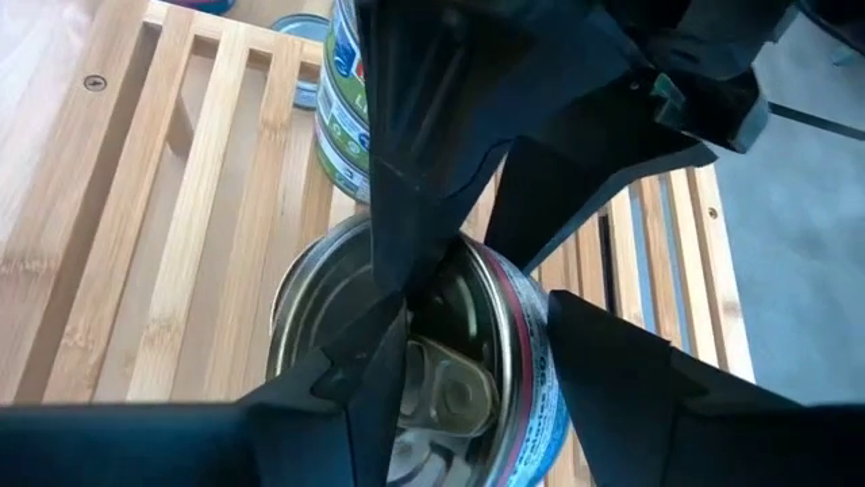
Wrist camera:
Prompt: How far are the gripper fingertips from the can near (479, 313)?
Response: 0.6 centimetres

